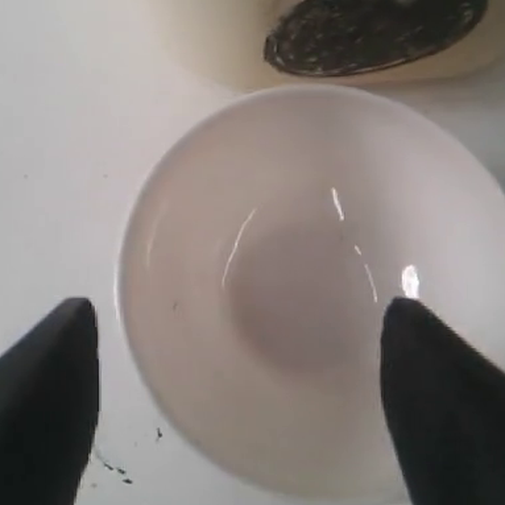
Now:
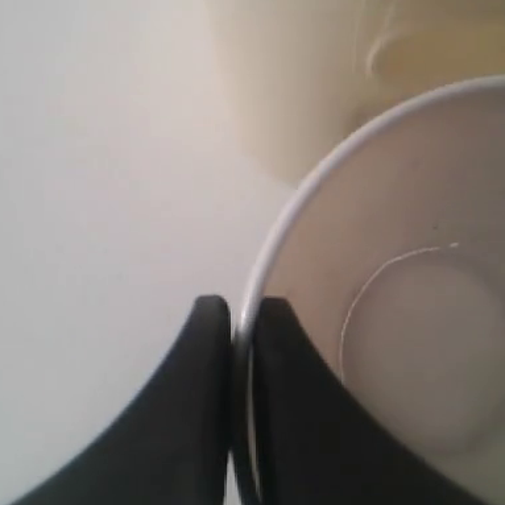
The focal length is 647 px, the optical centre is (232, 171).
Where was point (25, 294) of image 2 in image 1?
out of view
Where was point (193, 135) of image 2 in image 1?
[110, 29]
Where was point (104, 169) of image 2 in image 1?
[12, 66]
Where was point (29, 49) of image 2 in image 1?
out of view
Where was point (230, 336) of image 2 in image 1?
on the gripper
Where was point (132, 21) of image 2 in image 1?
out of view
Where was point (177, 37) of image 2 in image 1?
out of view
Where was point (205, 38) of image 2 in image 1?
out of view
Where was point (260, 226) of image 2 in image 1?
[182, 126]
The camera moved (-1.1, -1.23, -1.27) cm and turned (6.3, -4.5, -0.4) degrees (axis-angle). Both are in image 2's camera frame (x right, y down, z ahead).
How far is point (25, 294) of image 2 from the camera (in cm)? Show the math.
Same point in image 1: out of view, so can't triangulate
Depth by eye ≈ 25.8 cm
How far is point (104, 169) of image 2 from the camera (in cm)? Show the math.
Same point in image 1: (12, 66)
Lens distortion: small
Corrected for the turn = (12, 66) rotated by (-6.3, 4.5, 0.4) degrees = (70, 138)
Disparity in x = 70 - 104 = -34 px
Pixels from centre = 70 - 232 = -162 px
Depth = (focal length * move right - pixels from centre * move ahead) / disparity = (647 * (-1.1) - (-162) * (-1.27)) / (-34) = (-711.7 - 205.74) / (-34) = -917.44 / (-34) = 27.0 cm
